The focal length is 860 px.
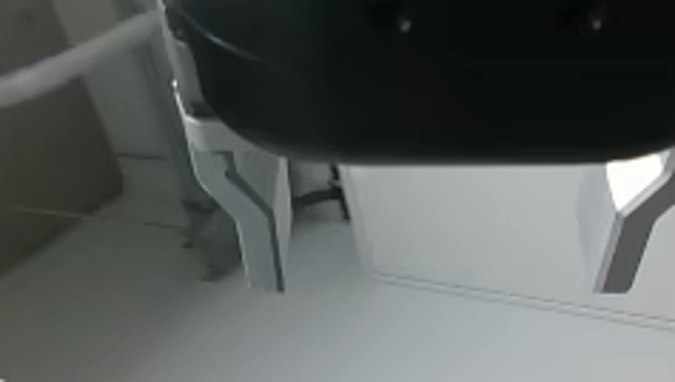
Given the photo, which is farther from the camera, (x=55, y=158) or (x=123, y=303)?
(x=55, y=158)

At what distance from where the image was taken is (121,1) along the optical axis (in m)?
1.949

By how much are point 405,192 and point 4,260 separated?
1.284 meters

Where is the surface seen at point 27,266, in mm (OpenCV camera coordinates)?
(-889, 218, 2518)

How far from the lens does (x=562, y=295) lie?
171.0 centimetres

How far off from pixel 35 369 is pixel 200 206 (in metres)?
0.533

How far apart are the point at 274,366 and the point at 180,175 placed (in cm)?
56.7

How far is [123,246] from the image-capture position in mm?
2483

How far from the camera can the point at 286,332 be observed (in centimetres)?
192.0

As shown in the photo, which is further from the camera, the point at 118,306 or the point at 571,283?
the point at 118,306

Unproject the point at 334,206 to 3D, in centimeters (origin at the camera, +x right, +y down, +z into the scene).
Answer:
(-0.7, 4.2, 229.6)

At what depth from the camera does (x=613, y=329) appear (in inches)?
65.31

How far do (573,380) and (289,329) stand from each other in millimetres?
652

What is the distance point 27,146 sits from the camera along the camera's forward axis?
2513 mm

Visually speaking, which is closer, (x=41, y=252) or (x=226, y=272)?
(x=226, y=272)

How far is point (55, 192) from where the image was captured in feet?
8.533

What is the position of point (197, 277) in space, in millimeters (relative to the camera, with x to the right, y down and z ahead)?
(-358, 224, 2230)

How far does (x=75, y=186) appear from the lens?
265.6 cm

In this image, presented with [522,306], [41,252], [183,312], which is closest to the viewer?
[522,306]

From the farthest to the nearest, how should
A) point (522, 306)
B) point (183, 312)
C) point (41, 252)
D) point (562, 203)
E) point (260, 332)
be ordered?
point (41, 252) → point (183, 312) → point (260, 332) → point (522, 306) → point (562, 203)

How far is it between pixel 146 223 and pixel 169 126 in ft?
1.901

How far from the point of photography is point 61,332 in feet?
7.041

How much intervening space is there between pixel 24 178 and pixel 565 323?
159.9 centimetres
